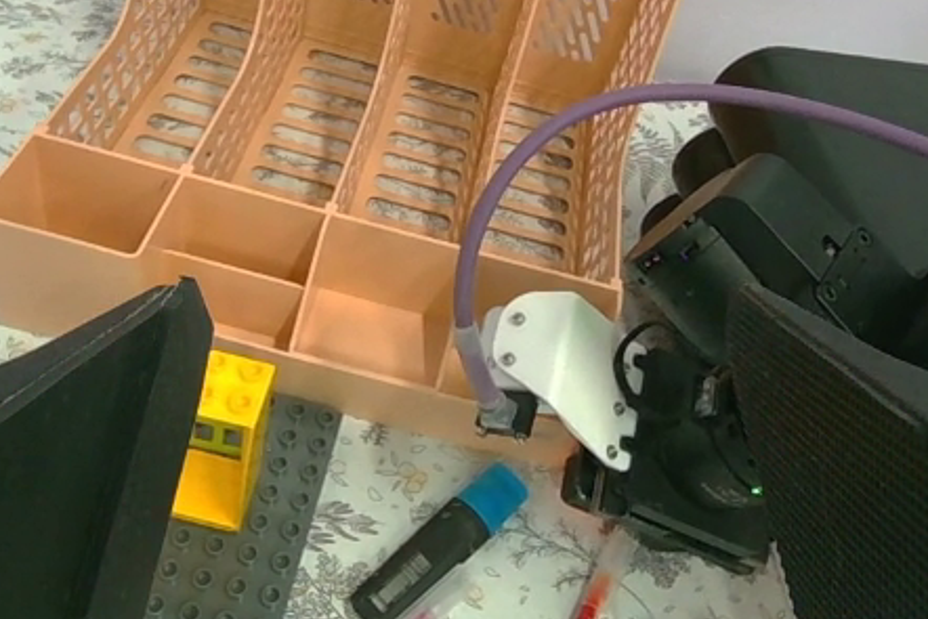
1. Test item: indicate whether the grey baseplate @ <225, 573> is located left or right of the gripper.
left
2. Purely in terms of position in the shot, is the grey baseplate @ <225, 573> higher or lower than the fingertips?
lower
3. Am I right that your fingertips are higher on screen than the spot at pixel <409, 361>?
yes
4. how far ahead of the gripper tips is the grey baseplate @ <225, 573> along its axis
approximately 4.7 cm
